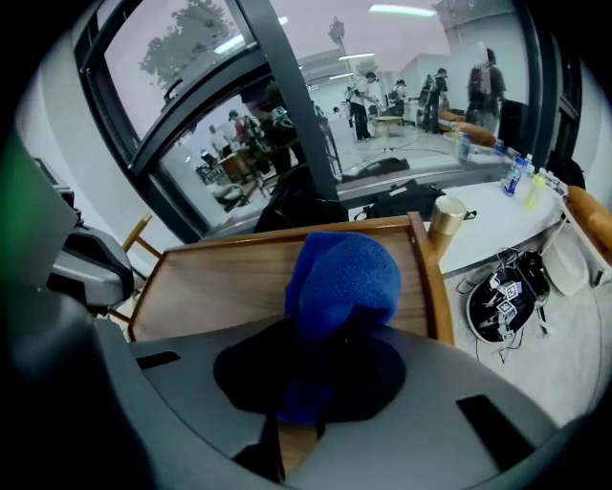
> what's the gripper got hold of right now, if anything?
looks like a blue cloth
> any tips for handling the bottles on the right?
grip gently around the middle, keep upright
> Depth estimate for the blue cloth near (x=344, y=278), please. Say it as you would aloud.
Eight centimetres
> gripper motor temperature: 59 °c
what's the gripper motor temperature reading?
the gripper motor is at 59 °c.
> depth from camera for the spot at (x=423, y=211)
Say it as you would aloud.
Forty-five centimetres
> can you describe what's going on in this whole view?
a gripper is over a wooden tray-like surface with a raised edge, set in front of a big dark-framed window. a white surface with some bottles is off to the right, and there's a bin holding dark stuff below it. several people show up in the glass, in what looks like a bright room.
